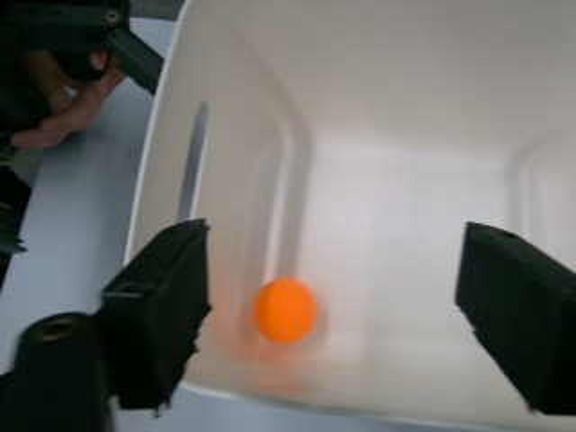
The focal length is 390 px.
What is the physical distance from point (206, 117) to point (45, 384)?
17.6 centimetres

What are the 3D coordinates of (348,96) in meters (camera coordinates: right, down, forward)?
(0.041, -0.081, 0.264)

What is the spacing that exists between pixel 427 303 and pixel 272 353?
0.114 m

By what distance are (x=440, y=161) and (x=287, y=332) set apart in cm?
17.7

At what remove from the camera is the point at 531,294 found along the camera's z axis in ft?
0.237

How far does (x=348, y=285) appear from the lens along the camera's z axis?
279mm

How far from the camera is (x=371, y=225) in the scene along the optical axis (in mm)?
292

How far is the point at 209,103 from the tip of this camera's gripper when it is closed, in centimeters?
12.6

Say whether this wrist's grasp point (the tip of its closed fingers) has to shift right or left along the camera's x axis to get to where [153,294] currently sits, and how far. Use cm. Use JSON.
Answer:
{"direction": "left", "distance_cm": 3.4}

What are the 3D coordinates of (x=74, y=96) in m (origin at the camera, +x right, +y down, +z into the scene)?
(-0.130, -0.073, 0.240)

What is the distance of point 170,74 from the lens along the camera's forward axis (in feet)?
0.522

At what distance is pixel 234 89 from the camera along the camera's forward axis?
0.758 feet

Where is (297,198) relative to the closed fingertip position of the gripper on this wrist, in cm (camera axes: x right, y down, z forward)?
(-0.3, -1.9, 18.6)

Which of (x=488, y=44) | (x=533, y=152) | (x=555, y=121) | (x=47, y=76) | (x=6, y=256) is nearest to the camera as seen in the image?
(x=488, y=44)

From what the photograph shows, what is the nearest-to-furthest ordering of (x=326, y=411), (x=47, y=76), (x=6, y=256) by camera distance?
(x=326, y=411), (x=47, y=76), (x=6, y=256)

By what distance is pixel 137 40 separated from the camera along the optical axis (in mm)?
182

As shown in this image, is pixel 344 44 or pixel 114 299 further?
pixel 344 44

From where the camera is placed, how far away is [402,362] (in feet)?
0.845

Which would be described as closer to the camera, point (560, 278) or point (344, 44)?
point (560, 278)

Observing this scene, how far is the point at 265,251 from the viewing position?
0.285m

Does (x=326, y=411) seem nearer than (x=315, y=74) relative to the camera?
Yes

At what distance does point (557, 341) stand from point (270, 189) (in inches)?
9.53

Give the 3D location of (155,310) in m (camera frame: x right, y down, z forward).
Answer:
(-0.023, 0.017, 0.069)

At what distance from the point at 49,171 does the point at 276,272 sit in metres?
0.192

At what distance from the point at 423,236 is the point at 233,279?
143 millimetres

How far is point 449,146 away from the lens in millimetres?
299

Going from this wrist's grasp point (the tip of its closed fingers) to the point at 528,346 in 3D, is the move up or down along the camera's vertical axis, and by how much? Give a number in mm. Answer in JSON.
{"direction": "down", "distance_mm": 19}
